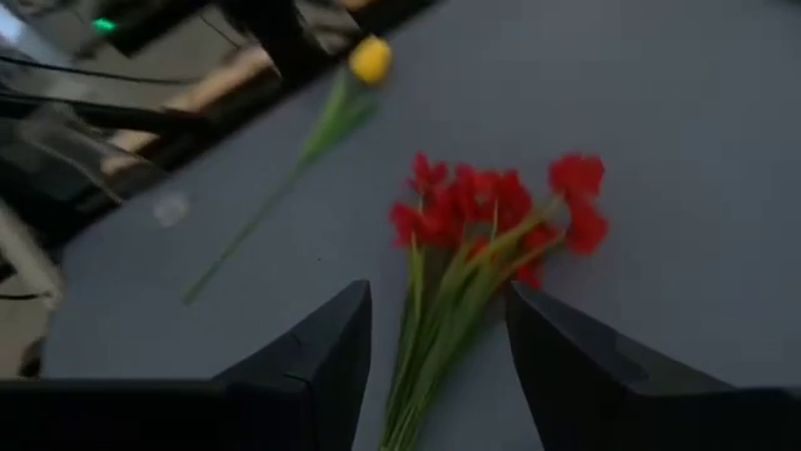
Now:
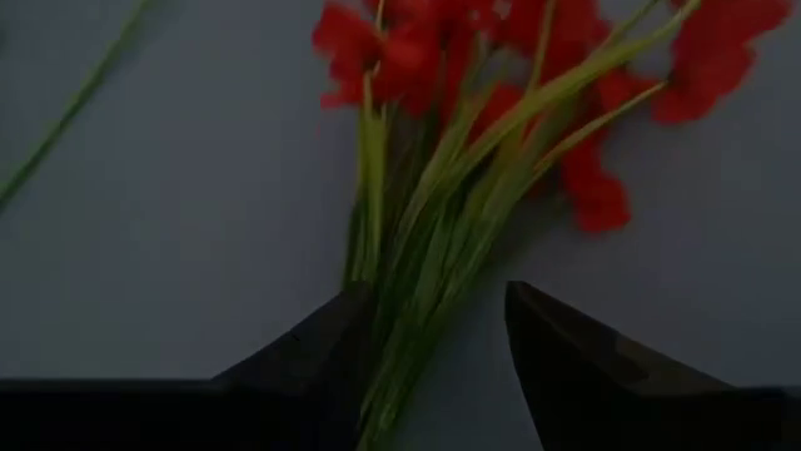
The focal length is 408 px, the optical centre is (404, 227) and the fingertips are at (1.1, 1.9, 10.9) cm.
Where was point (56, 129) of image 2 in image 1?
[231, 246]
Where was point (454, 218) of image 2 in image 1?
[456, 305]
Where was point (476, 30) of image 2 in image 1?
[465, 214]
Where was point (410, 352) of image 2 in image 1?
[429, 388]
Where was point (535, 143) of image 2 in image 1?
[496, 266]
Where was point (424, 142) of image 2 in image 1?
[443, 266]
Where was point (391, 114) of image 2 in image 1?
[429, 249]
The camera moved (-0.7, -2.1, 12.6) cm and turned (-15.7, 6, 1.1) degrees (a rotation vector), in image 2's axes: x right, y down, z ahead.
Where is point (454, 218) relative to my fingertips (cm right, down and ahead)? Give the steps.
Match in image 1: (456, 305)
Lens distortion: too large to triangulate
Estimated depth ≈ 13.3 cm
Right of the camera = (x - centre x) · depth / focal length = (454 - 404) · 13.3 / 408 = 1.6 cm
Down from the camera = (y - centre y) · depth / focal length = (218 - 227) · 13.3 / 408 = -0.3 cm
Offset = (right, down, depth) - fingertips = (1.6, -0.3, 13.3) - (1.1, 1.9, 10.9) = (0.5, -2.2, 2.4) cm
Would closing now pinch that exact spot? no
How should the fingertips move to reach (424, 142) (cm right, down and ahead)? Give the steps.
Match in image 1: (443, 266)
Lens distortion: small, but there's too little parallax to triangulate reliably
Estimated depth ≈ 14.0 cm
Right of the camera = (x - centre x) · depth / focal length = (424 - 404) · 14.0 / 408 = 0.7 cm
Down from the camera = (y - centre y) · depth / focal length = (142 - 227) · 14.0 / 408 = -2.9 cm
Offset = (right, down, depth) - fingertips = (0.7, -2.9, 14.0) - (1.1, 1.9, 10.9) = (-0.4, -4.8, 3.1) cm
Would closing now pinch that exact spot? no
